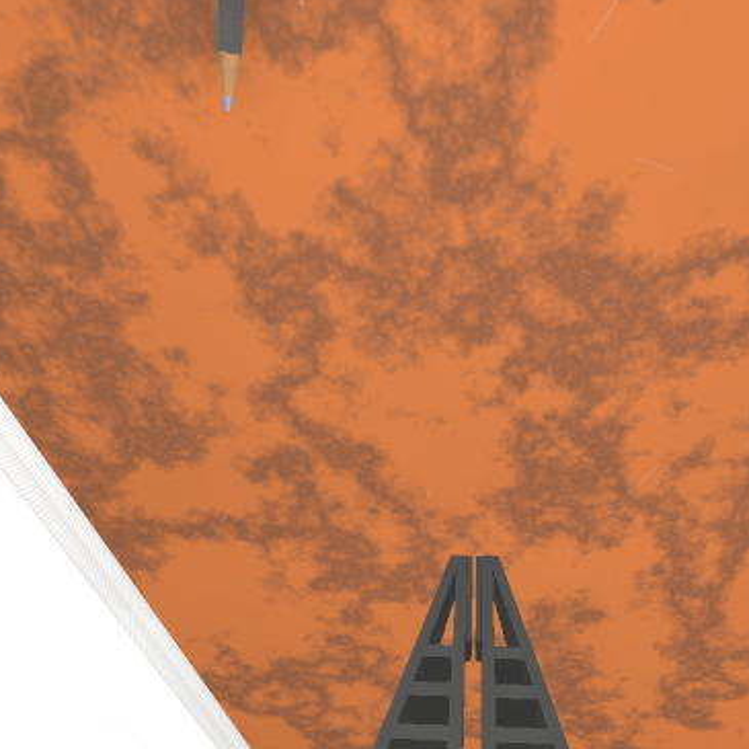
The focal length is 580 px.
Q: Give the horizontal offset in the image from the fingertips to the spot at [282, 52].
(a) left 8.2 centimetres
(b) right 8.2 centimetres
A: (a) left 8.2 centimetres
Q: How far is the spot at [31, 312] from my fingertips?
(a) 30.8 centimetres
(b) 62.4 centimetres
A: (a) 30.8 centimetres
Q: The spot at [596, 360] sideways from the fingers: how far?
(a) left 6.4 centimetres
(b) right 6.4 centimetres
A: (b) right 6.4 centimetres
